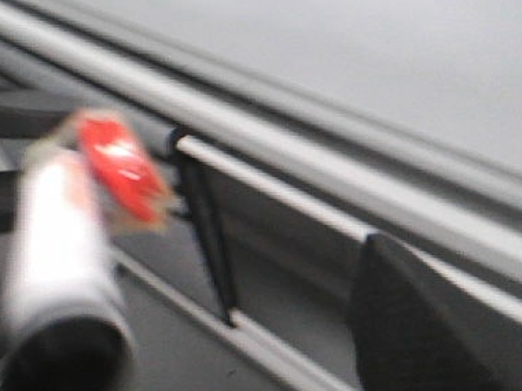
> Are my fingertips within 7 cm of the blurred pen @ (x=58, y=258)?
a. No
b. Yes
b.
